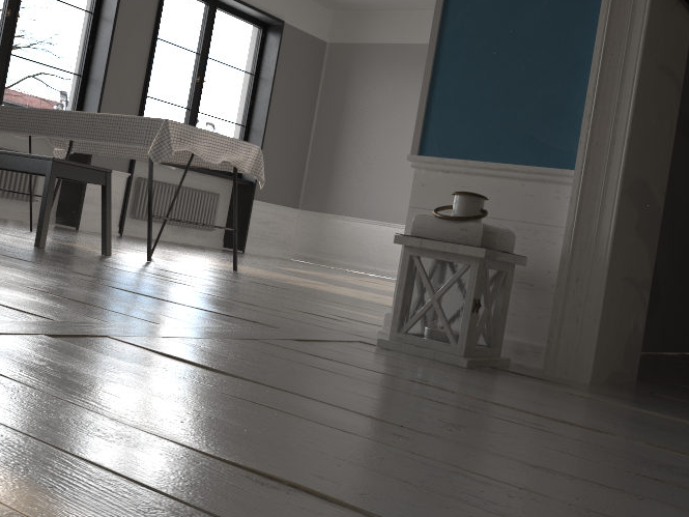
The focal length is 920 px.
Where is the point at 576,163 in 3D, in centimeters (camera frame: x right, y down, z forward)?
(67, -27, 263)

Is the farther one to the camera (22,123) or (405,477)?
(22,123)

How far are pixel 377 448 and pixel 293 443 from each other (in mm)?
136

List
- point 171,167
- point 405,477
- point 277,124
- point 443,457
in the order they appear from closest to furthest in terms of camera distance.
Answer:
1. point 405,477
2. point 443,457
3. point 171,167
4. point 277,124

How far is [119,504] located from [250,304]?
8.16ft

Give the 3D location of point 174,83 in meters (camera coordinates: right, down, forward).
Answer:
(-9.43, -9.71, 50.21)

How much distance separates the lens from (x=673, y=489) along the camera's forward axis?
136cm

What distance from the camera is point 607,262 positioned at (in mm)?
2586

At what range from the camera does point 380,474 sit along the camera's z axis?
3.69 ft

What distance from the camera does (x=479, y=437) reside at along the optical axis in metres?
1.50

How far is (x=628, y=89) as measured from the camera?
259 cm

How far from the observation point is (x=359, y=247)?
10334 mm

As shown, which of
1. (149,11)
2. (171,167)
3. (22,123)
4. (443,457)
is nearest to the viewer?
(443,457)

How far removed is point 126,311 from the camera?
94.4 inches

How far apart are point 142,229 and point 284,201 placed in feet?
6.36

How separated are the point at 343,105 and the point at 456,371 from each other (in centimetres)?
854

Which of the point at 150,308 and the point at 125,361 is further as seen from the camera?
the point at 150,308

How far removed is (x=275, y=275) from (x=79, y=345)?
14.0 feet

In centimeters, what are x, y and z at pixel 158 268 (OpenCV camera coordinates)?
(-92, 5, 450)

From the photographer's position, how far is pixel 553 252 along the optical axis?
2.71m

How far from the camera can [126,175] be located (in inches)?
339

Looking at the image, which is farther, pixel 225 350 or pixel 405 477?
pixel 225 350

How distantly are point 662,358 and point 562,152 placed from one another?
1926 mm
